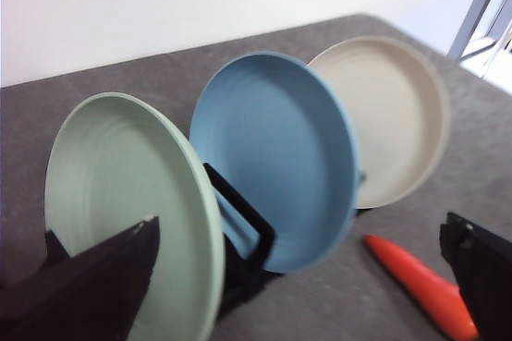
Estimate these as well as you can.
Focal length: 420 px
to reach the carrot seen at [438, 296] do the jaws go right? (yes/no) yes
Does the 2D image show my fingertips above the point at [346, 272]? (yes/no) Yes.
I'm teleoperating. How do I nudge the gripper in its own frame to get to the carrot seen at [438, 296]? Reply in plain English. Using the gripper's own axes, the move from the fingertips to the carrot seen at [438, 296] is 13.6 centimeters to the right, 21.8 centimeters down and 22.6 centimeters forward.
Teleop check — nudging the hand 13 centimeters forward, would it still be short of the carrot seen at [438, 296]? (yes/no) yes
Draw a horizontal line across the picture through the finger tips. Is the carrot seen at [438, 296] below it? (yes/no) Yes.
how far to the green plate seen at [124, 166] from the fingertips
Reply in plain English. The gap between the jaw tips and the green plate seen at [124, 166] is about 23.7 centimeters.
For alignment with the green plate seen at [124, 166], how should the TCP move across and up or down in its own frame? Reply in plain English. Aligning the claw with the green plate seen at [124, 166] in gripper coordinates takes 13.8 centimeters to the left and 5.9 centimeters down.
